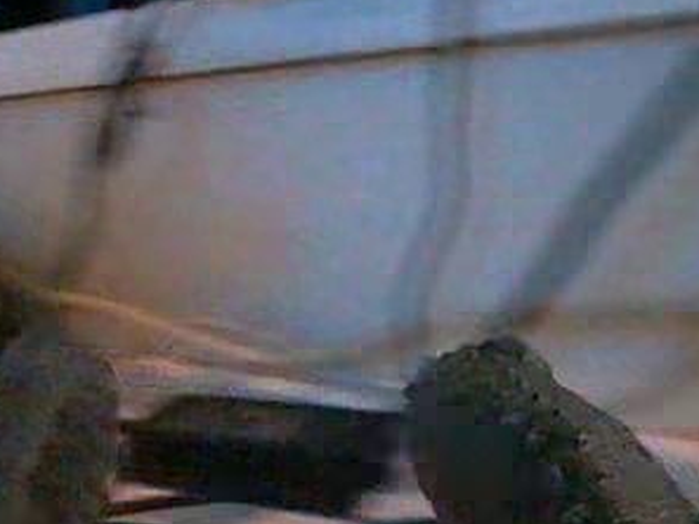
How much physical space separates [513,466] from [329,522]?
351 mm

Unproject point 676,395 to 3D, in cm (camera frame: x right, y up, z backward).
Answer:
(12.2, -5.2, -38.1)

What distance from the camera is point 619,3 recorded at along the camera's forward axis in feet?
1.124

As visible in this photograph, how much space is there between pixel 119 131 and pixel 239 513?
215mm

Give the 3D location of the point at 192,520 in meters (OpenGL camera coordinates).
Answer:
(-0.073, -0.120, -0.427)

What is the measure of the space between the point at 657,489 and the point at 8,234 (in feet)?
1.872

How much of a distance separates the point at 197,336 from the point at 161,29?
0.523 feet

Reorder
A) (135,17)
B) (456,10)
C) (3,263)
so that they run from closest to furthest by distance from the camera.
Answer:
1. (456,10)
2. (135,17)
3. (3,263)

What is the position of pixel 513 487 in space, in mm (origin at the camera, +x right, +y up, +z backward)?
(13, -19, -82)

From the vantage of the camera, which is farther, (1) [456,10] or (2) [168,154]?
(2) [168,154]

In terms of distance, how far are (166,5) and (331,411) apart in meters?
0.211

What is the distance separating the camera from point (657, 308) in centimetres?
36.8

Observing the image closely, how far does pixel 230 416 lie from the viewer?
471mm

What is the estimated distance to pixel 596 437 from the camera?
80mm

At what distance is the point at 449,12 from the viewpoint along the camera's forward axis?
14.98 inches

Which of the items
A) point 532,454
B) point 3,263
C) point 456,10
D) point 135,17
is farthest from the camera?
point 3,263

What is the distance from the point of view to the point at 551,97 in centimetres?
36.5

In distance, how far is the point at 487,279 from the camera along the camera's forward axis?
39.8 centimetres

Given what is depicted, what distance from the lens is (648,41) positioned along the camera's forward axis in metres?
0.340

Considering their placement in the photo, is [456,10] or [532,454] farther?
[456,10]

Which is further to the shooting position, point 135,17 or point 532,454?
point 135,17

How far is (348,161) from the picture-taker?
426mm

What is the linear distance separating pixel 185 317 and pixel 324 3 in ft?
0.631
